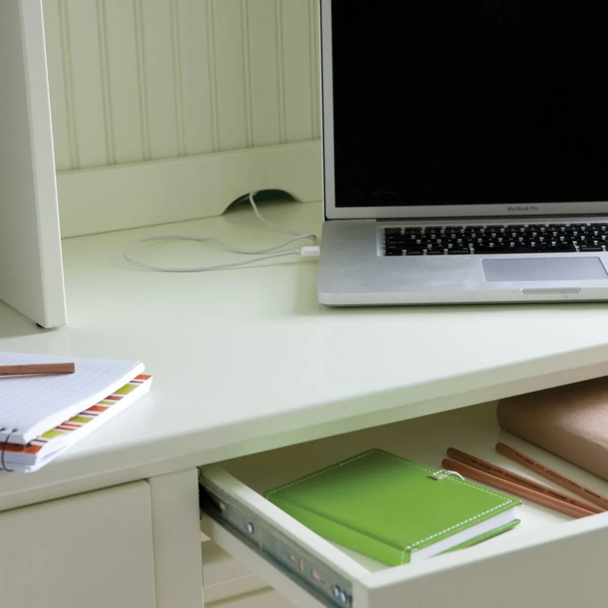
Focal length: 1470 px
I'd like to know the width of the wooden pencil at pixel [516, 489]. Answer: 7 mm
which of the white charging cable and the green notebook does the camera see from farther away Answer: The white charging cable
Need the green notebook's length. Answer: 168 mm
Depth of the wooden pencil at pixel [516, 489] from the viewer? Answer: 1014 mm
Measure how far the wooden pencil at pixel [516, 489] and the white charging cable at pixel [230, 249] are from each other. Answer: 425 mm
